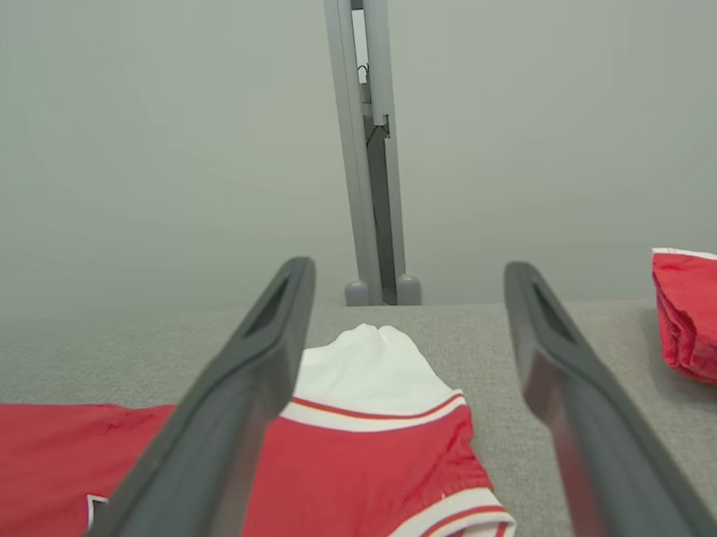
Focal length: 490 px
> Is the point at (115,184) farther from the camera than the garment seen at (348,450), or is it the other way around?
The point at (115,184).
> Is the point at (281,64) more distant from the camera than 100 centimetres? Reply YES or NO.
NO.
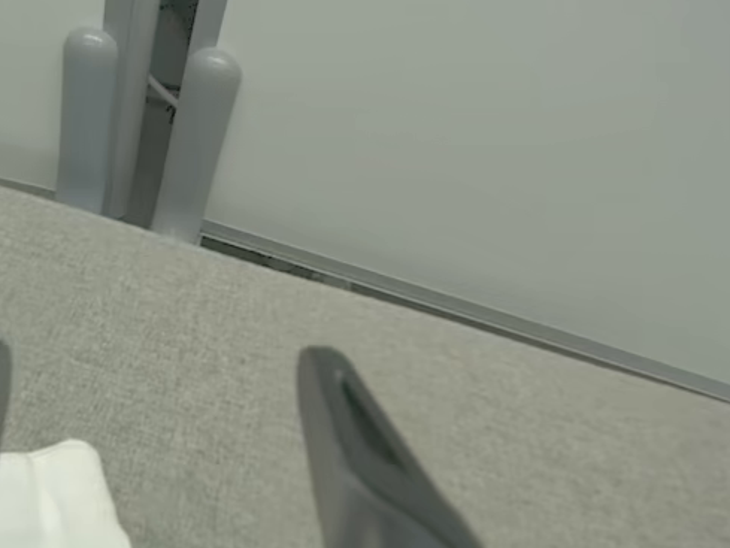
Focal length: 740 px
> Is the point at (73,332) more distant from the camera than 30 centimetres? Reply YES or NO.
NO.
